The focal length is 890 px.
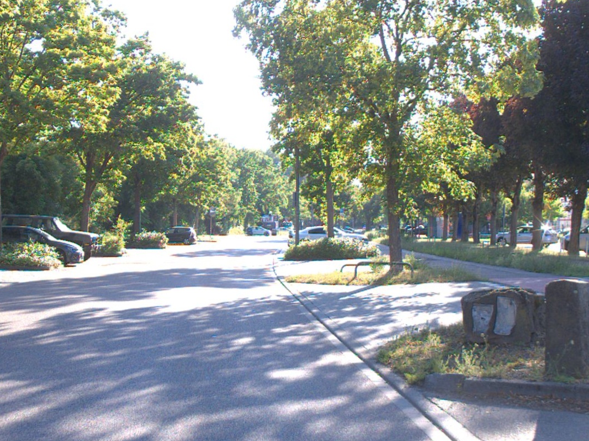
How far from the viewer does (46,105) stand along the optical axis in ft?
94.1

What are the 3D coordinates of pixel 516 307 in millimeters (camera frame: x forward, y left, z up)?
(10432, -2527, -942)

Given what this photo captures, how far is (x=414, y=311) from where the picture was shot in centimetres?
1499

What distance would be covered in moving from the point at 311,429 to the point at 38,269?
24.4 meters

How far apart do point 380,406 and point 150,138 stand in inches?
1745

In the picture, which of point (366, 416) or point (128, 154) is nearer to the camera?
point (366, 416)

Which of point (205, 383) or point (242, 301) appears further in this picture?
point (242, 301)

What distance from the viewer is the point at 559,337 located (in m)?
8.49

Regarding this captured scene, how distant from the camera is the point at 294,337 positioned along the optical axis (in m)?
11.9

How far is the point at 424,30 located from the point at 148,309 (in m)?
12.0

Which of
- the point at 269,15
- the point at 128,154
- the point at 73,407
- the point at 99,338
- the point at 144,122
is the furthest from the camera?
the point at 128,154

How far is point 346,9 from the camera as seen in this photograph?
892 inches

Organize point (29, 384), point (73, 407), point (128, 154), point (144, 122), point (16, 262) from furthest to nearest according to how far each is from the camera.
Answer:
point (128, 154) > point (144, 122) > point (16, 262) > point (29, 384) > point (73, 407)

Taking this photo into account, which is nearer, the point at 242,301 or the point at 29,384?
the point at 29,384

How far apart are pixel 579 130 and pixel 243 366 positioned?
2817 cm

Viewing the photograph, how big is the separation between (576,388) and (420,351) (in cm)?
248

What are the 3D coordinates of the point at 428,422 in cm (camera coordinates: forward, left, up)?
(710, -104, -151)

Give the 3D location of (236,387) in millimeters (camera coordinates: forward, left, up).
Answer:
(8178, 535, -1460)

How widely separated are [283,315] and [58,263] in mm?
19538

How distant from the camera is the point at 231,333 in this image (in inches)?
473

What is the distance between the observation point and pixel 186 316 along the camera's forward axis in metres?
14.3

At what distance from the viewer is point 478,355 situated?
8929mm

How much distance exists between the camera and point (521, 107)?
34.9m
